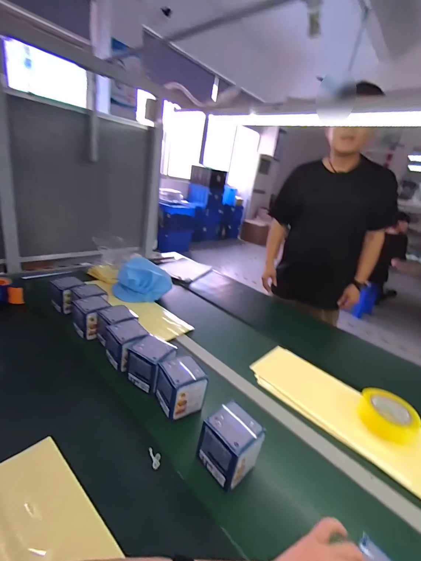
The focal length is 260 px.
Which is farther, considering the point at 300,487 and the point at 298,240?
the point at 298,240

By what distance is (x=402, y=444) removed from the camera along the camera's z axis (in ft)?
1.90

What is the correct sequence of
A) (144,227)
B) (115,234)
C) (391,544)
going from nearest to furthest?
(391,544)
(115,234)
(144,227)

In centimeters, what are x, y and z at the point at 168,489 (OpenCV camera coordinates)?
(-8.2, 40.9, 51.4)

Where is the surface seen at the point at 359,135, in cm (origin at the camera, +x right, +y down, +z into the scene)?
(59.2, -57.3, 104.2)

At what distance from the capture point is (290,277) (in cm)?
147.1

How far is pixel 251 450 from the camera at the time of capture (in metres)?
0.44

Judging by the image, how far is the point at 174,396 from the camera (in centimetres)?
52.2

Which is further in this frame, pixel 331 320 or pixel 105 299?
pixel 331 320

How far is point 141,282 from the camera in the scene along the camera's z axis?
1.00 metres

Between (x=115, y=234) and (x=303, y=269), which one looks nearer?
(x=115, y=234)

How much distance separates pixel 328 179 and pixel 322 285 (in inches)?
20.66

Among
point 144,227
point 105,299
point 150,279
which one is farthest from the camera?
point 144,227

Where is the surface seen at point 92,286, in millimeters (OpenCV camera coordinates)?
(-376, 21, 839)

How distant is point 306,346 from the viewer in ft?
3.31

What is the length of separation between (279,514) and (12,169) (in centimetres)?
125.2

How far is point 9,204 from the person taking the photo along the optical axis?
36.36 inches

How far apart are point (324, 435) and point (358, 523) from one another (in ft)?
0.50

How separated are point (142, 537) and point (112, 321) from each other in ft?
1.44

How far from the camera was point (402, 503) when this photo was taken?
47.5 centimetres

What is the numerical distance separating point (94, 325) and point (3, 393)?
0.29 m

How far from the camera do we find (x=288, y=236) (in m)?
1.41

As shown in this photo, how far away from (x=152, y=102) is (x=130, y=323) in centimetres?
100.2
